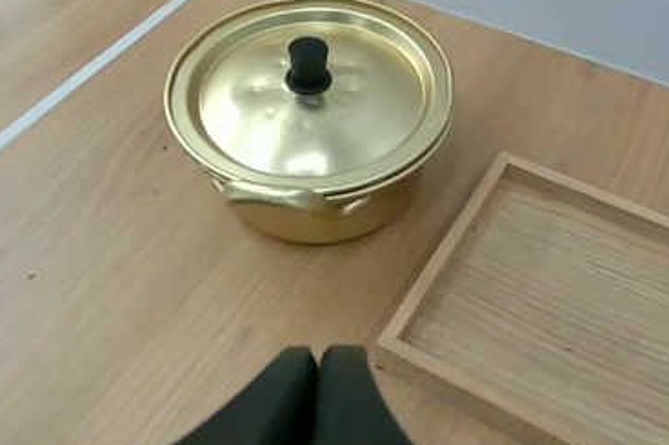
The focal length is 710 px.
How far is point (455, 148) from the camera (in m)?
0.491
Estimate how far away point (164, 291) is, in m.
0.411
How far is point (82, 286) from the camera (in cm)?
41.2
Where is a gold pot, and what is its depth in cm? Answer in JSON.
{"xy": [309, 100], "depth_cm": 40.5}
